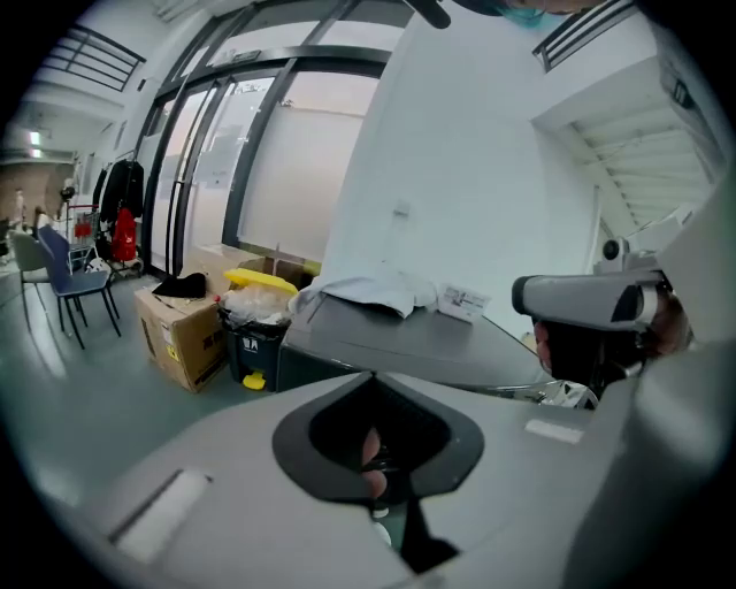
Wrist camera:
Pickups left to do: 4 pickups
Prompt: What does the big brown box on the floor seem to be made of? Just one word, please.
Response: Cardboard

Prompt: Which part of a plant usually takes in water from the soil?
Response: The roots

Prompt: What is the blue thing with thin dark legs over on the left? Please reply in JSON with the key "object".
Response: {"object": "chair"}

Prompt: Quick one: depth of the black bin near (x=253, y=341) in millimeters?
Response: The range from the camera to the black bin near (x=253, y=341) is 746 mm.

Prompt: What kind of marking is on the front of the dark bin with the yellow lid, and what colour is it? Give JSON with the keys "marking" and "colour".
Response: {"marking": "printed writing", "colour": "white"}

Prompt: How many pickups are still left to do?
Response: 4 pickups

